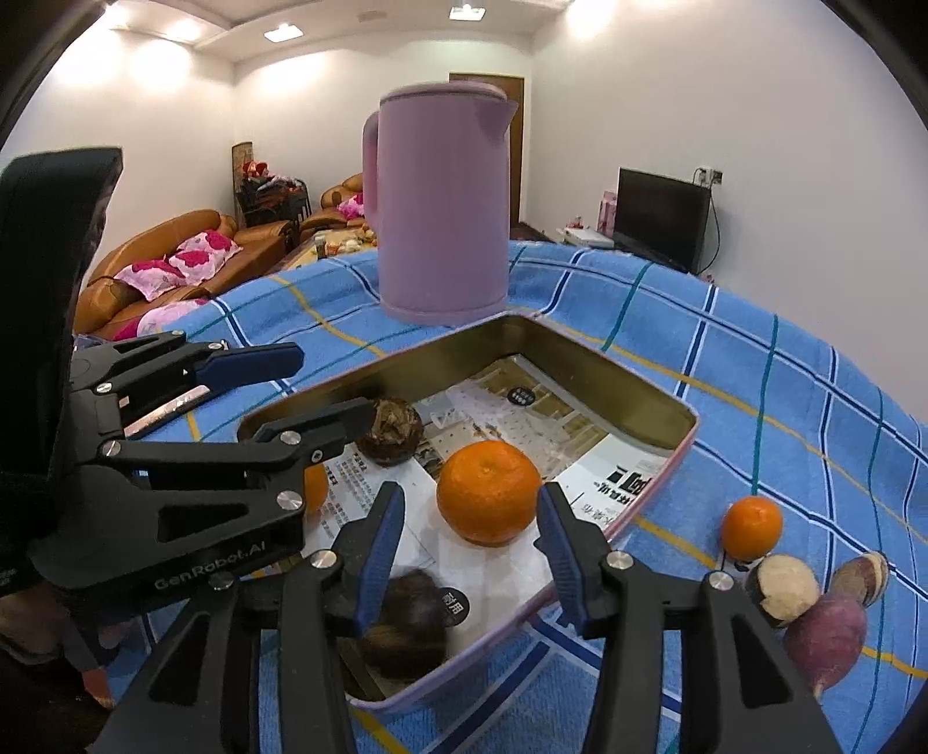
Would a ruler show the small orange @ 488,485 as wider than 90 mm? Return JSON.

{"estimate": false}

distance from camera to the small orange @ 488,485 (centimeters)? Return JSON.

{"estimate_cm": 14.3}

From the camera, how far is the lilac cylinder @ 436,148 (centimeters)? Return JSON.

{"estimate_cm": 23.7}

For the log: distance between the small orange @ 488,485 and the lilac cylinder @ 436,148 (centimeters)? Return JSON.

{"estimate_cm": 26.0}

